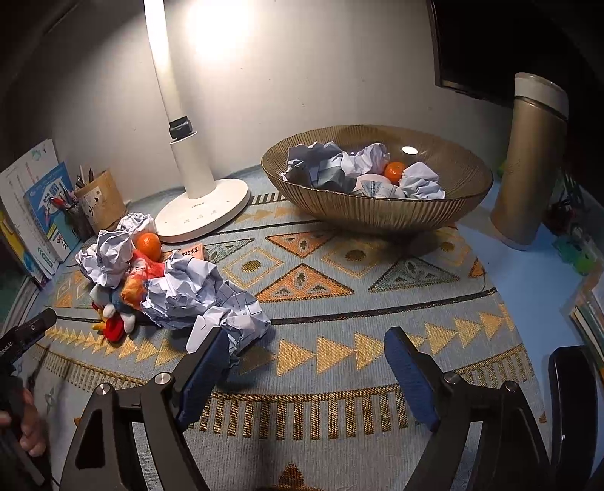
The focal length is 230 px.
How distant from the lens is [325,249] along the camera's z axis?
23.1cm

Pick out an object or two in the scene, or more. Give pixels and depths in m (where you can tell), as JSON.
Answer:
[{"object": "white desk lamp", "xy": [204, 211], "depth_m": 0.293}, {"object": "ribbed brown bowl", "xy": [378, 215], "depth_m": 0.164}, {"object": "snack packet", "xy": [132, 289], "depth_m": 0.160}, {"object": "gold flask", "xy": [529, 162]}, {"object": "plush toy", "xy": [113, 317], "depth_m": 0.176}]

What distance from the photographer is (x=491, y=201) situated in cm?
26.9

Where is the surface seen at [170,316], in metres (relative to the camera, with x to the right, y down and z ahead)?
(-0.100, 0.036, 0.149)

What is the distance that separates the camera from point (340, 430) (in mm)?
114

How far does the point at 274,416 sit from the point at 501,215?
305 millimetres

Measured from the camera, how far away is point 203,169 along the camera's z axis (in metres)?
0.314

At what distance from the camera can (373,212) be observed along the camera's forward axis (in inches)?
6.40

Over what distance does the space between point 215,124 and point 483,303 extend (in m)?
0.442

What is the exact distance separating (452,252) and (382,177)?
5.19 inches

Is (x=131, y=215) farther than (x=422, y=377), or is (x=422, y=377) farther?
(x=131, y=215)

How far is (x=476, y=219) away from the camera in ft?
0.778

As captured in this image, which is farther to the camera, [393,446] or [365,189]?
[365,189]

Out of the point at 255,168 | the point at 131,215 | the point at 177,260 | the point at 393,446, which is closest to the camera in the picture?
the point at 393,446

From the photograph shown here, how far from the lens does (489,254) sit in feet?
0.634

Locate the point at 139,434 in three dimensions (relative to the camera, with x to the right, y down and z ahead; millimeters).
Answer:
(-127, 127, 109)

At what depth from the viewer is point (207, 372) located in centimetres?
8.0

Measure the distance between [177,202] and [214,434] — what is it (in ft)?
1.136
